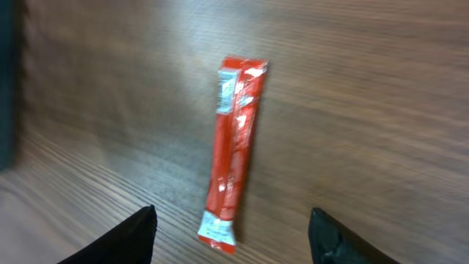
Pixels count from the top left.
If I'm the end effector, what's the offset to the barcode at (227,76) from my fingertips?
Options: 0.00 m to the left, 0.03 m up and 0.11 m forward | 0.00 m to the left, 0.03 m down and 0.11 m forward
=> 0.00 m to the left, 0.03 m up and 0.11 m forward
How far does the red packet at (242,72) sit from the gripper fingertips?
Options: 0.06 m | 0.11 m | 0.22 m
=> 0.11 m
